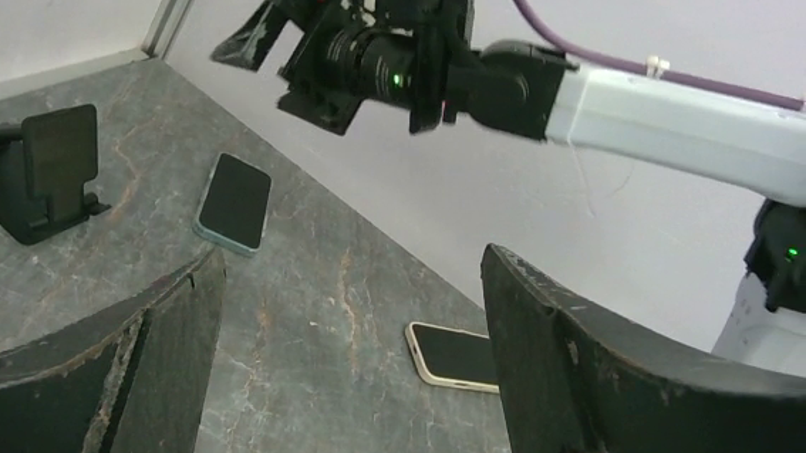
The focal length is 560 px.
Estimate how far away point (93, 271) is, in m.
0.463
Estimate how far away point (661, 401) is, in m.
0.060
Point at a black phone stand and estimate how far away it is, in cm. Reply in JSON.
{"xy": [20, 198], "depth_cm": 45.7}
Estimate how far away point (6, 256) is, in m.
0.428
